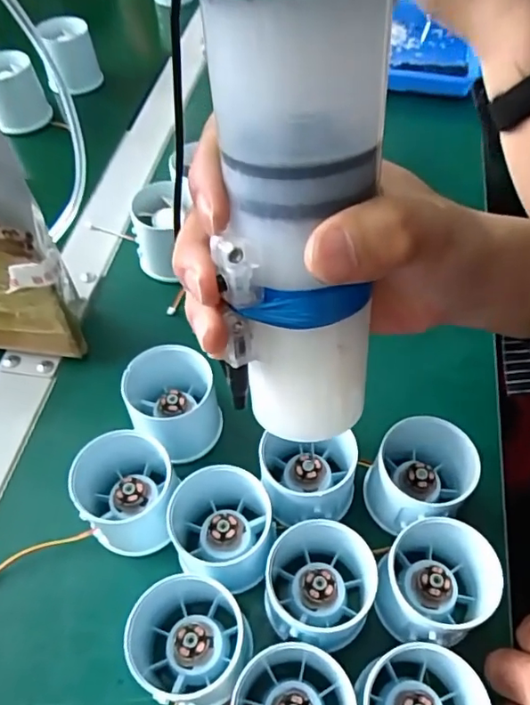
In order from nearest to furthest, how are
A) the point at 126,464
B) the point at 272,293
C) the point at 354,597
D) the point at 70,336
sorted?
the point at 272,293 → the point at 354,597 → the point at 126,464 → the point at 70,336

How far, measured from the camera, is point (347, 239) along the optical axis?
0.169 meters

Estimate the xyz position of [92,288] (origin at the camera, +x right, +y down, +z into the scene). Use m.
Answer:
(-0.132, -0.048, 0.429)

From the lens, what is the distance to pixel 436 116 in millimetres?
574

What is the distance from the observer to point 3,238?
30.8 cm

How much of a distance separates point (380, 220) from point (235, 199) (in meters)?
0.048

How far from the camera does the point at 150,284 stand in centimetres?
44.5

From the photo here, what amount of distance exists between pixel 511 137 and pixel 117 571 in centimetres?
41.0

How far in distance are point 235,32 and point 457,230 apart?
0.363 ft

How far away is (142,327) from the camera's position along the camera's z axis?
418 mm

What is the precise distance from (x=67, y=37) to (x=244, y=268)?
1.774ft

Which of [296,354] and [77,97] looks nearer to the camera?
[296,354]

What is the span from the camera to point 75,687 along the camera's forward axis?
0.265 metres

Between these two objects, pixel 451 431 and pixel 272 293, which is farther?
pixel 451 431

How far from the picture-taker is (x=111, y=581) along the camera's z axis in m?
0.304

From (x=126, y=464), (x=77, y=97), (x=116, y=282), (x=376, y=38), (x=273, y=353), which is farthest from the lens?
(x=77, y=97)

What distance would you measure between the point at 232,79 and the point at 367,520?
24.1 centimetres

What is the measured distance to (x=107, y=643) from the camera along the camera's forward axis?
279mm

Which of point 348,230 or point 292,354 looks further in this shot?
point 292,354

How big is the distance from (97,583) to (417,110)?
1.732ft

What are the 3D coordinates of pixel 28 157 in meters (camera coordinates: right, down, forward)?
(-0.244, -0.200, 0.587)

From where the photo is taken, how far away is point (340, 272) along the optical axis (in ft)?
0.559

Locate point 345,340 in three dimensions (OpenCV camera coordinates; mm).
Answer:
(31, -4, 212)
